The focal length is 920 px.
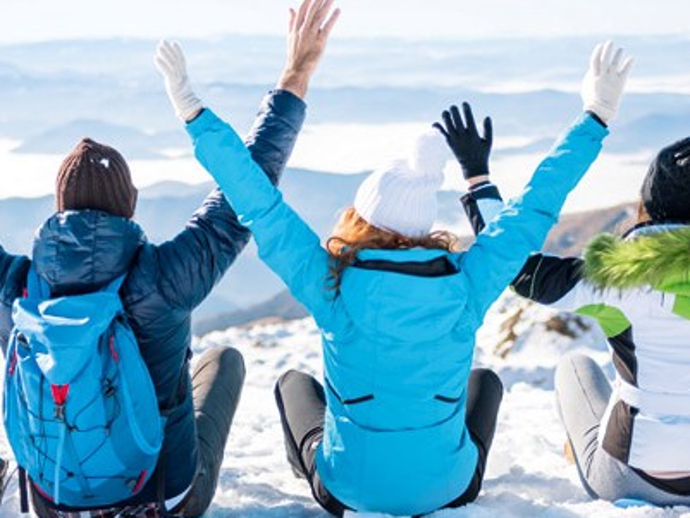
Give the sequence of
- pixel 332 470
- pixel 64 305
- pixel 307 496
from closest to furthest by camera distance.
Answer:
pixel 64 305
pixel 332 470
pixel 307 496

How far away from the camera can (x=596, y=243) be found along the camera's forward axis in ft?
13.5

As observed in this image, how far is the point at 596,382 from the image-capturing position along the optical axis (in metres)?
5.05

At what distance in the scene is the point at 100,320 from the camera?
3.50 meters

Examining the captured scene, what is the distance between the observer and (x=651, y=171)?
4051 millimetres

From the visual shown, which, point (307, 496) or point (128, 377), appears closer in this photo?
point (128, 377)

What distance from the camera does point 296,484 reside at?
523cm

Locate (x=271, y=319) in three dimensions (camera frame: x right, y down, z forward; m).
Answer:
(-1.25, 1.02, 15.54)

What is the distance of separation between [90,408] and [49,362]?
278mm

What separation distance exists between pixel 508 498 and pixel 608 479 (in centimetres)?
54

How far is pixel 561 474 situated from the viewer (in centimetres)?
524

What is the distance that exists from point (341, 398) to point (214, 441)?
881 millimetres

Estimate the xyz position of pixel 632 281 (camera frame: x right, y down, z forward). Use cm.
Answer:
(122, 10, 396)

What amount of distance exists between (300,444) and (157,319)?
1232 mm

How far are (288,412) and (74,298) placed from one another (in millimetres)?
1595

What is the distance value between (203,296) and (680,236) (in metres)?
1.99

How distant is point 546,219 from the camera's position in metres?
3.88

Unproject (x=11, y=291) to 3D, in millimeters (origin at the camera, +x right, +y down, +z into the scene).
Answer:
(-1369, 134, 3736)

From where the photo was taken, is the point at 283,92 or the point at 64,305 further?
the point at 283,92

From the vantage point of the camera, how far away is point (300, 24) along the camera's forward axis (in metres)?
4.40

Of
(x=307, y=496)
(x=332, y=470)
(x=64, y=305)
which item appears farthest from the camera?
(x=307, y=496)

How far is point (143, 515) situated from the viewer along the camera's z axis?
389 cm

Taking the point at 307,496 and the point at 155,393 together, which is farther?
the point at 307,496
